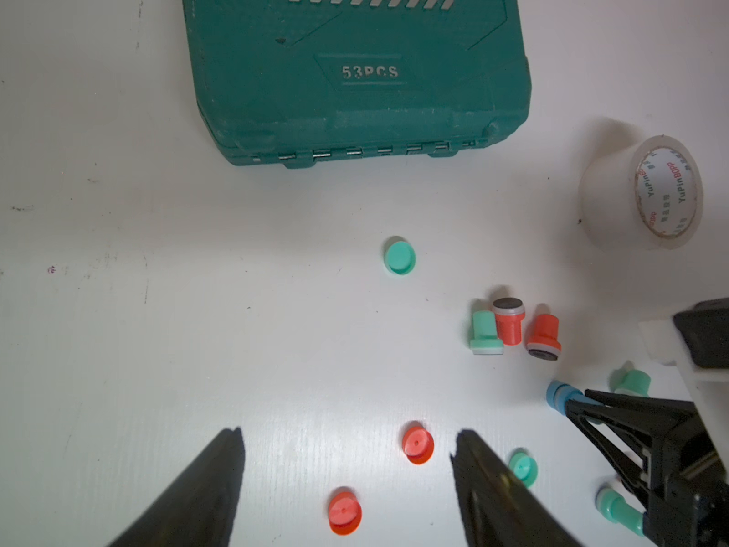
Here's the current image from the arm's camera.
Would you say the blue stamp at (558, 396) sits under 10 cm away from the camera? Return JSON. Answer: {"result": false}
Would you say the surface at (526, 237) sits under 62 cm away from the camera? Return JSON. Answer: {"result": true}
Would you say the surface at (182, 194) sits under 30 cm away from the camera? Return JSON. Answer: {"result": true}
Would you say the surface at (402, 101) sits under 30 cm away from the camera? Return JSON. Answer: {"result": true}
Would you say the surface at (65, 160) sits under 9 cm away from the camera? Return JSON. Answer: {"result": false}
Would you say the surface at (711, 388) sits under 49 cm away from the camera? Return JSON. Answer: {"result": true}
